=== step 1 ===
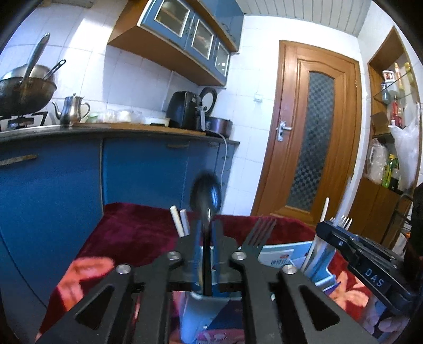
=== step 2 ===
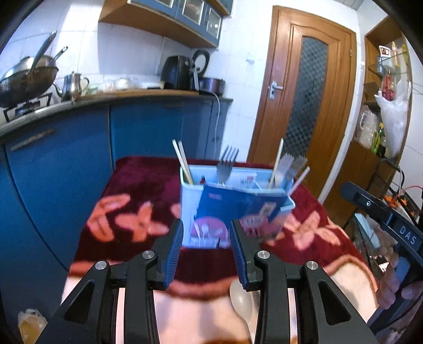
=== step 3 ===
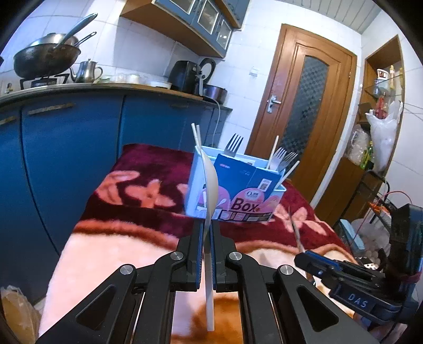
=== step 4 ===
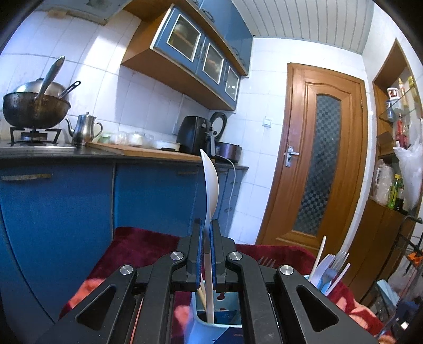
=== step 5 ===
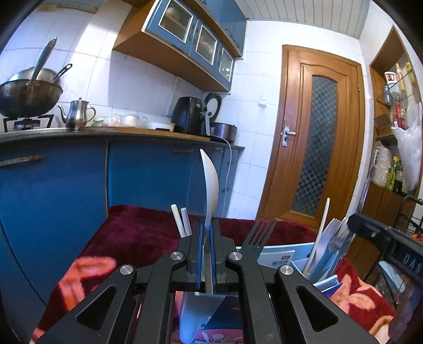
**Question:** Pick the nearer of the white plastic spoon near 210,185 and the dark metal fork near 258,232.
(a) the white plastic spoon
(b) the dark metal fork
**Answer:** (a)

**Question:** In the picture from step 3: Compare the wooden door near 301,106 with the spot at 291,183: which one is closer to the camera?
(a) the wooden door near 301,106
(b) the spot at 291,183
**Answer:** (a)

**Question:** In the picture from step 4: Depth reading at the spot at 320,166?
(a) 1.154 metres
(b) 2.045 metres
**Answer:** (a)

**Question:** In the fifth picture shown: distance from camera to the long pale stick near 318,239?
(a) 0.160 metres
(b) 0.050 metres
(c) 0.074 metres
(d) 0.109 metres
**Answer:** (a)

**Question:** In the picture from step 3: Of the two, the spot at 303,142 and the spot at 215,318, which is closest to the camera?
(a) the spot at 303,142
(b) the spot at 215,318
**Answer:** (b)

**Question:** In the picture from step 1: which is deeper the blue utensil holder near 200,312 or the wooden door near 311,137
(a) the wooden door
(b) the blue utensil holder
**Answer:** (a)

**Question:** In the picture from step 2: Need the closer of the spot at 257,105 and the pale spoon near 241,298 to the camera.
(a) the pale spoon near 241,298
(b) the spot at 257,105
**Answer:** (a)

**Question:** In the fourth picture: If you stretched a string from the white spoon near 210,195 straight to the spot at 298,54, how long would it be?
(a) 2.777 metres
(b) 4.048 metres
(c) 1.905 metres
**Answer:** (c)

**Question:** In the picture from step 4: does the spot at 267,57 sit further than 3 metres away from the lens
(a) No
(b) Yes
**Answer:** (a)

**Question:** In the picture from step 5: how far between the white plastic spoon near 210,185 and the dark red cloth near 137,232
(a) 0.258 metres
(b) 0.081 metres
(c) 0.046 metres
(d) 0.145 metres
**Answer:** (a)

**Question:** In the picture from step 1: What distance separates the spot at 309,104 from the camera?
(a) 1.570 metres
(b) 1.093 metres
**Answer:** (b)

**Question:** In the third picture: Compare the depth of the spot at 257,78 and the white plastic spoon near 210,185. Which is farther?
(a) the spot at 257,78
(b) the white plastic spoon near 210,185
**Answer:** (a)

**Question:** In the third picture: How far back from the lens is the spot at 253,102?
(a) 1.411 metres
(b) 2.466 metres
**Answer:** (a)

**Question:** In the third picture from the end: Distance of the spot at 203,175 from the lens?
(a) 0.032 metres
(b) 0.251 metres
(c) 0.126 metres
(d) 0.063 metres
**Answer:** (b)

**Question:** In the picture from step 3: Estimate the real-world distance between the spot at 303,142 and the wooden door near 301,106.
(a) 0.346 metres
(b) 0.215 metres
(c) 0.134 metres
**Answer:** (a)

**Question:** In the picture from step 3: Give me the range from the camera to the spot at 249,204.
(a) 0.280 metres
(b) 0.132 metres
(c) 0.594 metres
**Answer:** (a)

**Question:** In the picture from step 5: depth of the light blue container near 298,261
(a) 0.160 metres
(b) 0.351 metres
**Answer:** (a)

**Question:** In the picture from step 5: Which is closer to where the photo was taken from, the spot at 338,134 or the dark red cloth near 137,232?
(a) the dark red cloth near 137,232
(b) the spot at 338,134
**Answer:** (a)

